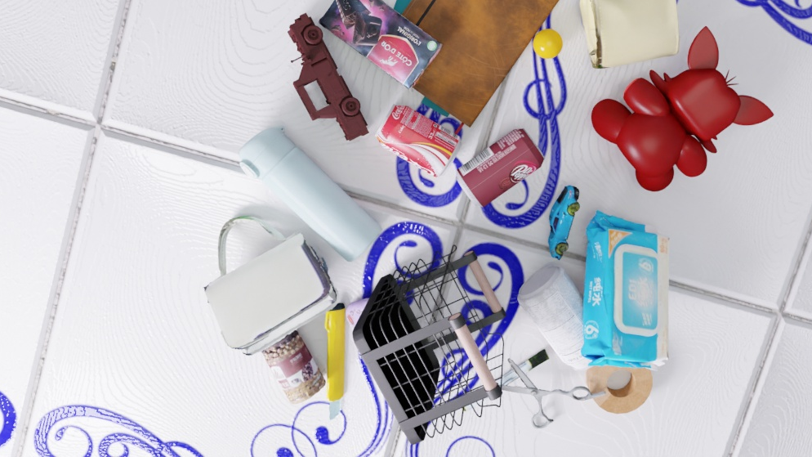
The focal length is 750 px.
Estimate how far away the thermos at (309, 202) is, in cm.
99.8
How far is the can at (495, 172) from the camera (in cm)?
101.9
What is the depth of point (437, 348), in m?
0.896
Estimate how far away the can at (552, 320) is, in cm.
105.1
